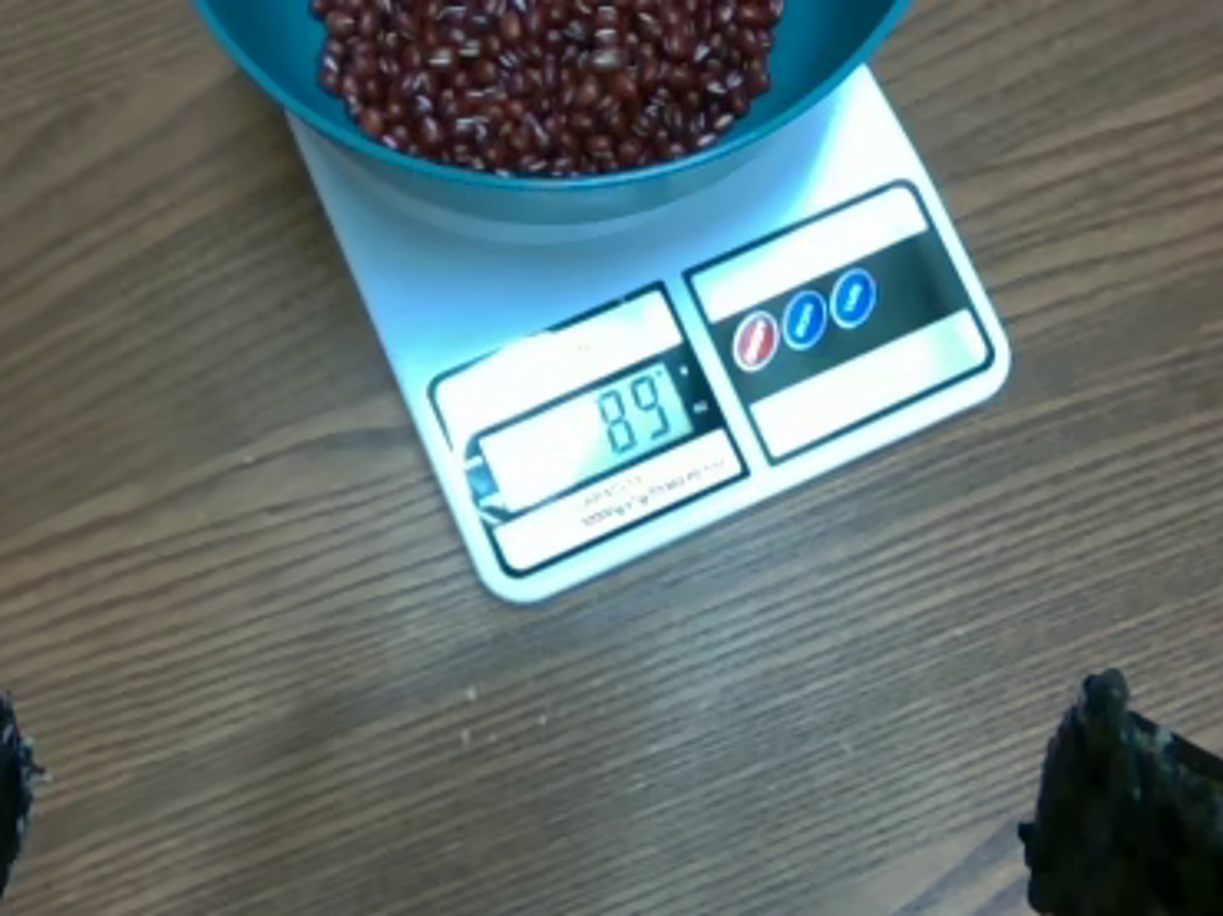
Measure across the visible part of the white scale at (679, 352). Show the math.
Physical size ≈ 15.1 cm
Edges: (395, 371), (917, 153)
Size in pixels = sqrt((917 - 395)^2 + (371 - 153)^2) = 566 px
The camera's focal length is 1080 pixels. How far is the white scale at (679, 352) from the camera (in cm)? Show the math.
Depth = focal length * physical size / size in pixels = 1080 * 15.1 / 566 = 28.8 cm
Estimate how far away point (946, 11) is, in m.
0.324
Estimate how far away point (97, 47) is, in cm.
32.7
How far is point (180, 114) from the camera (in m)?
0.321
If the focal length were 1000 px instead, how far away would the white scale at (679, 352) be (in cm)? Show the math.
Depth = focal length * physical size / size in pixels = 1000 * 15.1 / 566 = 26.7 cm
